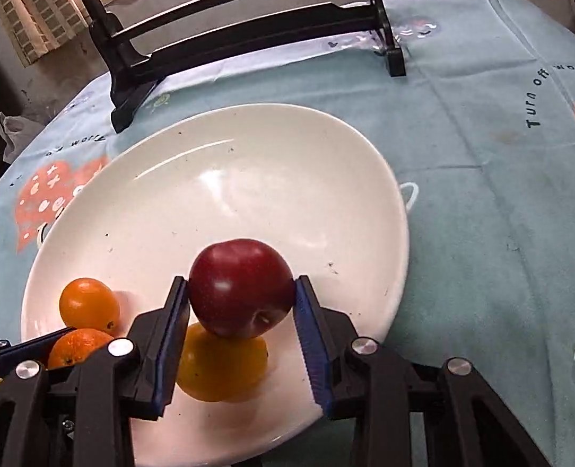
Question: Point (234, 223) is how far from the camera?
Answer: 213 millimetres

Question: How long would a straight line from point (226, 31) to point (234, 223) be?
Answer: 267 millimetres

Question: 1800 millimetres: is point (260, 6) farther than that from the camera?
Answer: No

